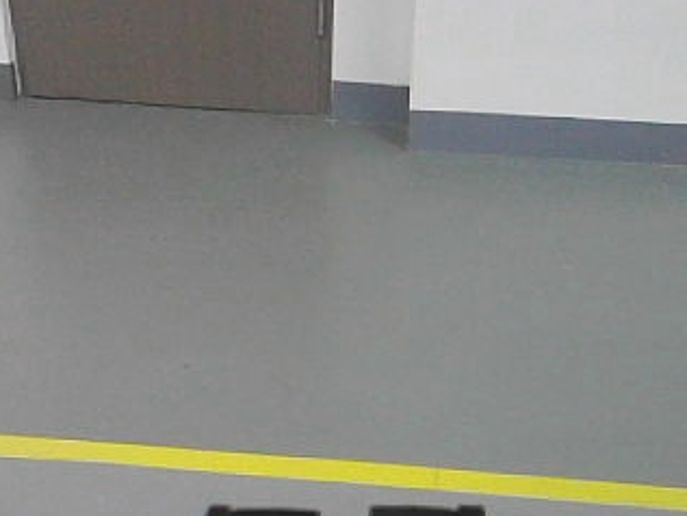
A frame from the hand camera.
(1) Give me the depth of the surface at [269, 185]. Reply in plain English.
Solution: Relative to the camera, the surface at [269, 185] sits at a depth of 256.6 centimetres.
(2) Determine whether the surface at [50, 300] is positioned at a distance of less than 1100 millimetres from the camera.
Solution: No.
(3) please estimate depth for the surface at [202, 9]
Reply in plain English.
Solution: In this image, the depth of the surface at [202, 9] is roughly 297.0 centimetres.
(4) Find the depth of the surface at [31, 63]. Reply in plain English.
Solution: The distance between the lens and the surface at [31, 63] is 308.9 centimetres.
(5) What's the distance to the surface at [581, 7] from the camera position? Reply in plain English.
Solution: The surface at [581, 7] has a depth from the camera of 262.1 centimetres.
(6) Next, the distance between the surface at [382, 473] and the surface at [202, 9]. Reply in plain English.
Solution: The distance from the surface at [382, 473] to the surface at [202, 9] is 177.7 centimetres.
